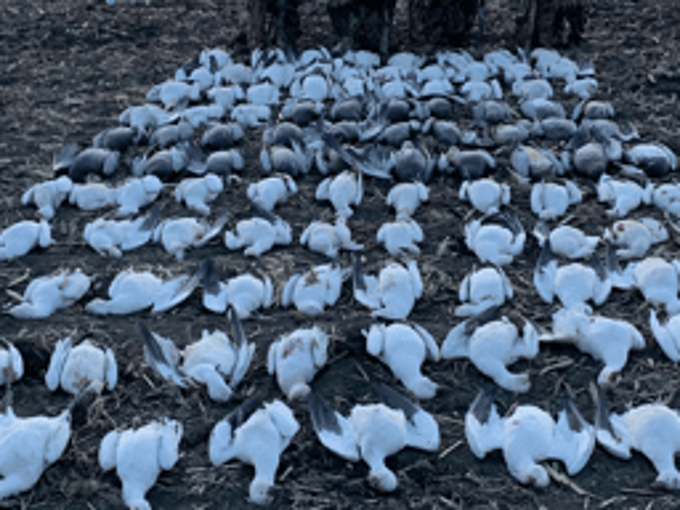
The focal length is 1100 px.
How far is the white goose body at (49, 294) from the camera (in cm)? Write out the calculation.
Edge pixels: (10, 314), (86, 274)
Actual size ≈ 41.0 cm
Apparent size = √((86 − 10)² + (314 − 274)²) = 86 px
Distance = focal length × actual size / apparent size = 1100 × 41.0 / 86 = 524.4 cm
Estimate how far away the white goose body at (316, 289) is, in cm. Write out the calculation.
Edge pixels: (281, 303), (343, 279)
Actual size ≈ 32.1 cm
Apparent size = √((343 − 281)² + (303 − 279)²) = 66 px
Distance = focal length × actual size / apparent size = 1100 × 32.1 / 66 = 535.0 cm
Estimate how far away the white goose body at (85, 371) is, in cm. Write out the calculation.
Edge pixels: (45, 374), (117, 374)
Actual size ≈ 29.9 cm
Apparent size = 117 − 45 = 72 px
Distance = focal length × actual size / apparent size = 1100 × 29.9 / 72 = 456.8 cm
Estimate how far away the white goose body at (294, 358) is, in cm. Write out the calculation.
Edge pixels: (299, 328), (299, 399)
Actual size ≈ 29.5 cm
Apparent size = 399 − 328 = 71 px
Distance = focal length × actual size / apparent size = 1100 × 29.5 / 71 = 457.0 cm
